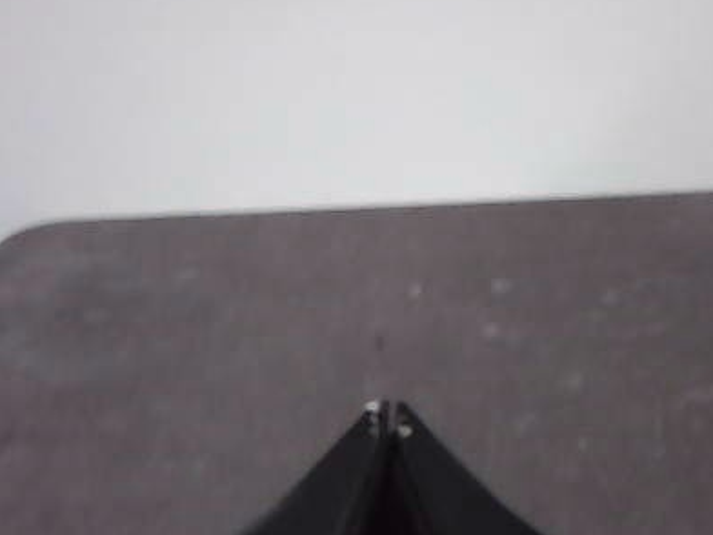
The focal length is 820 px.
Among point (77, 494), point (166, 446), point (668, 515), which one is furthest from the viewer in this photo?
point (166, 446)

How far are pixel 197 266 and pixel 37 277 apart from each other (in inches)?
5.16

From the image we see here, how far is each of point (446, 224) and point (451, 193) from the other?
54mm

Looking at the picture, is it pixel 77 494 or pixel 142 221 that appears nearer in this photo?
pixel 77 494

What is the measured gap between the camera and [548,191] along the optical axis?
0.806m

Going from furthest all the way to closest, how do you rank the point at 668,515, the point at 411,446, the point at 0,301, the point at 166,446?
1. the point at 0,301
2. the point at 166,446
3. the point at 668,515
4. the point at 411,446

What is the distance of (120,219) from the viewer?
81.8 cm

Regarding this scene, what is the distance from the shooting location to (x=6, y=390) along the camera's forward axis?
531mm

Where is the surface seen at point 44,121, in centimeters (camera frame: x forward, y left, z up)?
(77.5, 28.7, 13.5)

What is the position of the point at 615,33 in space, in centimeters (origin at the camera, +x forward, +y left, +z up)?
(74.6, -23.6, 21.3)

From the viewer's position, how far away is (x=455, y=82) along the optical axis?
763mm

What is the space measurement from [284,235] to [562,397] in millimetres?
342

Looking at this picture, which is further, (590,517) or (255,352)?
(255,352)

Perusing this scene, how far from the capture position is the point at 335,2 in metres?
0.736

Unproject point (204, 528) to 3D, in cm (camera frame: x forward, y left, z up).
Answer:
(40.3, 7.3, -12.6)

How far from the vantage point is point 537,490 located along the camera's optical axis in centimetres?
41.4

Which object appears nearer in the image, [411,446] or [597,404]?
[411,446]

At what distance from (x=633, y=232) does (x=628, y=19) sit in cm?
19.4

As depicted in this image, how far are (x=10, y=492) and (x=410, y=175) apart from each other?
1.555ft

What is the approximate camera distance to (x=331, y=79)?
76.2cm

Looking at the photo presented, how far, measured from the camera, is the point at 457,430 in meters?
0.464

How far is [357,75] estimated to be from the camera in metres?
0.760

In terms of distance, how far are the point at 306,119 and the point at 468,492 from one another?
70.0 centimetres
